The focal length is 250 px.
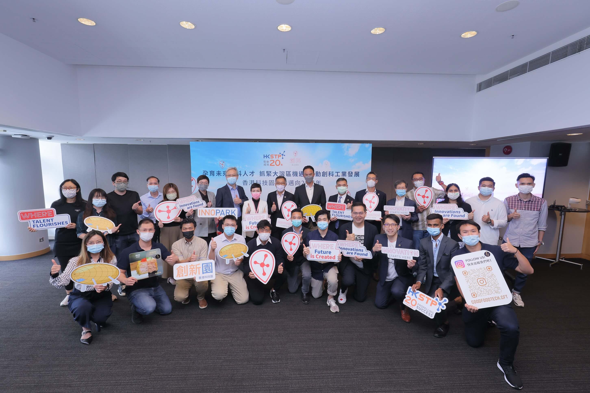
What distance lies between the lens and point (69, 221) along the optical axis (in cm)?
332

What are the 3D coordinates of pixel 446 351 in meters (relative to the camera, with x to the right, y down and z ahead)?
(1.60, 1.63, 2.63)

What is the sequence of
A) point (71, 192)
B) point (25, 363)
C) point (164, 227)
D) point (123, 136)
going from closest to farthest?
point (25, 363) → point (71, 192) → point (164, 227) → point (123, 136)

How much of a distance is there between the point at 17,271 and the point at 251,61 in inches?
231

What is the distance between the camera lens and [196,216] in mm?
4387

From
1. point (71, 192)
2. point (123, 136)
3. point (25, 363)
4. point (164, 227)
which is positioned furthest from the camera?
point (123, 136)

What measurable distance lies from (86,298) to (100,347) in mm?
549

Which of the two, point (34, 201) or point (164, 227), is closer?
point (164, 227)

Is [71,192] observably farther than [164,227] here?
No

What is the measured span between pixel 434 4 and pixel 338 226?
3.19 metres

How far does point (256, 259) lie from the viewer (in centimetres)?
337

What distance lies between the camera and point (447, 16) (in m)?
3.09

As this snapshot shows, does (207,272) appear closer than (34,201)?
Yes

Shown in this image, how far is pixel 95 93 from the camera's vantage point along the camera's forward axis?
16.1 feet

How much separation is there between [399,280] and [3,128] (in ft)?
21.3

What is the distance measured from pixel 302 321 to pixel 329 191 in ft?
9.71

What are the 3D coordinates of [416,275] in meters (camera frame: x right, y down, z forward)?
(1.56, 1.02, 3.21)

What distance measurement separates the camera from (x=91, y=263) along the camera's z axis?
8.82ft

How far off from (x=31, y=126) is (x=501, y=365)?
696 centimetres

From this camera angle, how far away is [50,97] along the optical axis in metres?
4.36

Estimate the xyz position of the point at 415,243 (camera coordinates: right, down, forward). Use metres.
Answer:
(1.98, 0.77, 4.12)

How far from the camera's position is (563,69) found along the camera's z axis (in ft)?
12.0

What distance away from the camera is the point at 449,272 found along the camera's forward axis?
293 cm
